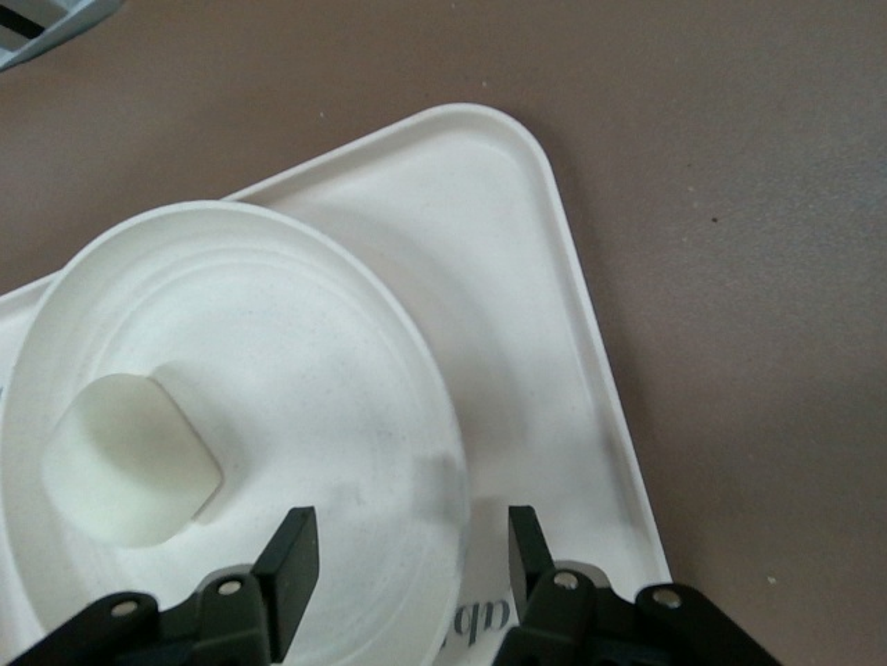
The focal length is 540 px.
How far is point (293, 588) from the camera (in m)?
0.132
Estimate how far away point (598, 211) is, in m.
0.176
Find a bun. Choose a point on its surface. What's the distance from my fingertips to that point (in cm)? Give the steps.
Where the fingertips would meet: at (411, 530), depth: about 16.4 cm
Bun: at (132, 459), depth: about 18.0 cm
Ahead = object depth - fingertip depth = 18.0 - 16.4 = 1.6 cm
Right of the fingertips: about -9.6 cm
Down from the fingertips: about -1.8 cm
Straight-line distance = sqrt(ahead^2 + right^2 + down^2) = sqrt(1.6^2 + (-9.6)^2 + (-1.8)^2) = 9.9 cm
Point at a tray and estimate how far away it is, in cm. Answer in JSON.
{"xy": [527, 276], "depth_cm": 17.8}
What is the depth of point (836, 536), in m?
0.158
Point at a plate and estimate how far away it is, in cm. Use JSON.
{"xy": [276, 319], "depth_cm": 19.9}
